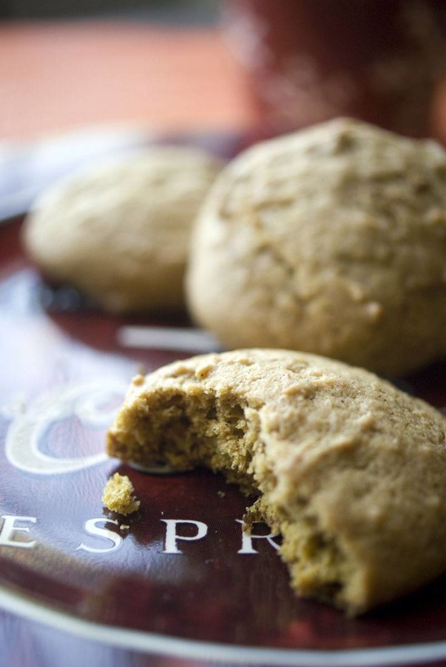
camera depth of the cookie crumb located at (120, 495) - 9 in.
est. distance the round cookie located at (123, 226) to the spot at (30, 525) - 4 in.
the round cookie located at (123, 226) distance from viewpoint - 12 in.
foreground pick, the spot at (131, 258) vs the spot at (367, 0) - The spot at (131, 258).
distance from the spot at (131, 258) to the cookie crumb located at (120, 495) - 4 in.
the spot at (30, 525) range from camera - 9 in.
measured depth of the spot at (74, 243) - 12 in.
